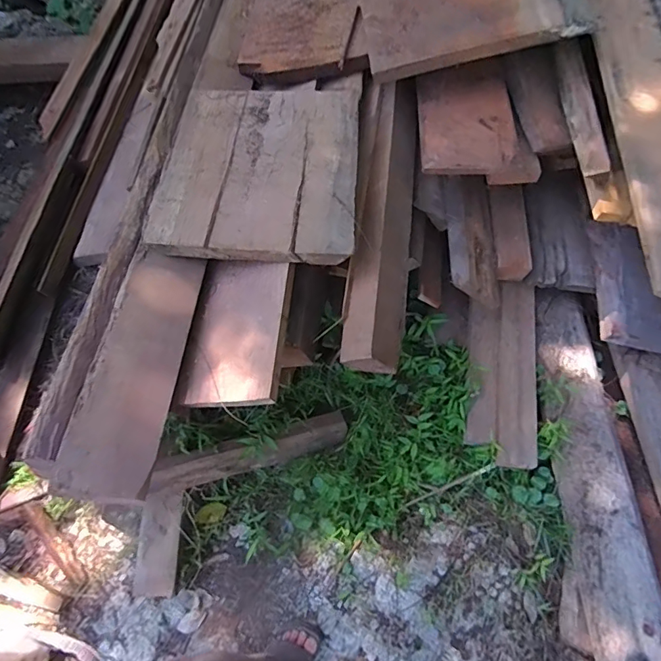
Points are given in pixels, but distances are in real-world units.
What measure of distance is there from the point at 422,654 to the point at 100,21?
105.98 inches

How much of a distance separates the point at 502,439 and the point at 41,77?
243.0 cm

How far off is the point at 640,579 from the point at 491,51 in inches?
53.49

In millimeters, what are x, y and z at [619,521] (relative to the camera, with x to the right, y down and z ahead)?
(751, 496, 1177)

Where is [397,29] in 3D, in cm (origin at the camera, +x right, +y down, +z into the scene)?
(18.3, -82.0, 123.2)

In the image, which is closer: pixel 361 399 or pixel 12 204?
pixel 361 399

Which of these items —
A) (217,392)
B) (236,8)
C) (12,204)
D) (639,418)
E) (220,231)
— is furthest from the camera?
(12,204)

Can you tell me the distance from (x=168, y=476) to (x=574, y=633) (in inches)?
41.95

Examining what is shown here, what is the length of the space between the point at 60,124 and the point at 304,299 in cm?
151.7

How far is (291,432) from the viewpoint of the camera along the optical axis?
1286mm

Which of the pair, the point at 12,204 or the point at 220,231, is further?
the point at 12,204

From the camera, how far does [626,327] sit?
1.273 meters

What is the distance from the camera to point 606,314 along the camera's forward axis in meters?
1.304

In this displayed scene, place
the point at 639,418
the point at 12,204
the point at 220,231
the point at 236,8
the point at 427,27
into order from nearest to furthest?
the point at 220,231
the point at 427,27
the point at 639,418
the point at 236,8
the point at 12,204

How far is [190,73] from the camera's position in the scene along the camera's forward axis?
142.9cm

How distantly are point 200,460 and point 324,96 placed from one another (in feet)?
3.381

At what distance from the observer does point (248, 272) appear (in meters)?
1.042

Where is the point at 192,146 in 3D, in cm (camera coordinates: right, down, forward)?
(-34.6, -46.1, 113.3)

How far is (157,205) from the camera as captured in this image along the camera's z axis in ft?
3.436

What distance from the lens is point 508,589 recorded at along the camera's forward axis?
117.6 centimetres

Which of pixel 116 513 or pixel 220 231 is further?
pixel 116 513

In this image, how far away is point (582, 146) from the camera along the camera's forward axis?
3.679 ft

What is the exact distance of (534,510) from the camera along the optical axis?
1.247m
